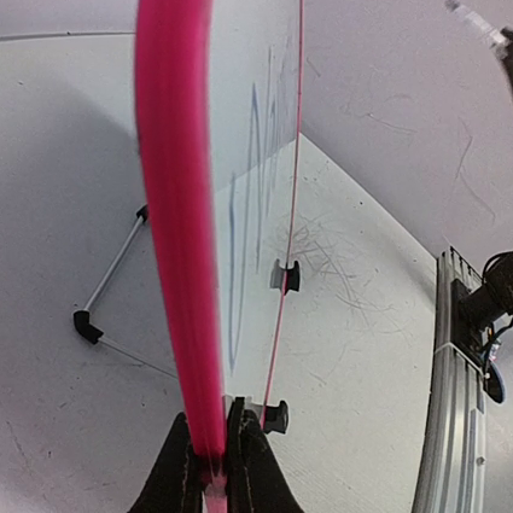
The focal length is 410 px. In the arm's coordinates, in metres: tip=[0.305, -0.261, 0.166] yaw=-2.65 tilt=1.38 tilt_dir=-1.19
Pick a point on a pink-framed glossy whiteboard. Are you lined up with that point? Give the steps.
Pink-framed glossy whiteboard: at (187, 95)
Spot straight below the gripper: (77, 508)
Gap right in the image ≈ -0.044 m, after correcting for the viewing angle (in raw pixels, the point is right of the landing spot)
Gap up in the image ≈ -0.005 m, after correcting for the viewing angle (in raw pixels, the point is above the landing spot)
Image right, in the arm's axes = (cos(yaw), sin(yaw)) = (cos(-2.65), sin(-2.65)) = (-0.882, -0.472)
Image up, in the arm's axes = (-sin(yaw), cos(yaw)) = (0.472, -0.882)
Move = gap right · image right + gap up · image up = -0.044 · (-0.882, -0.472) + (-0.005) · (0.472, -0.882) = (0.036, 0.025) m
Target = tip + move = (0.305, -0.261) + (0.036, 0.025) = (0.341, -0.236) m
Length of the move = √(0.036² + 0.025²) = 0.044 m
Lined up (within 0.02 m)? 0.044 ≥ 0.02, so no
